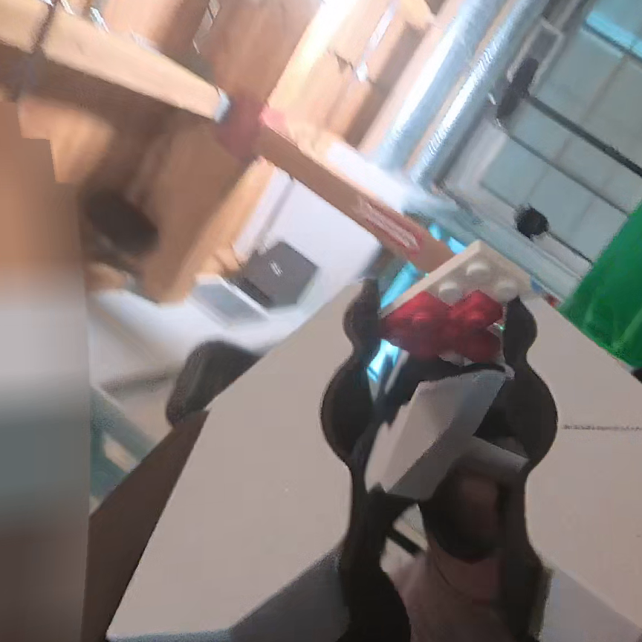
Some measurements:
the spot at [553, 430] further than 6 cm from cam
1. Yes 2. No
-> 1
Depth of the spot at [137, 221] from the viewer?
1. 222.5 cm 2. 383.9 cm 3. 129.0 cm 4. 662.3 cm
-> 2
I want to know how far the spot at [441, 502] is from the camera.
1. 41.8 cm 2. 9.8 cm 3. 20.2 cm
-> 3
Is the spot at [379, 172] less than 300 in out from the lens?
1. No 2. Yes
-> 2
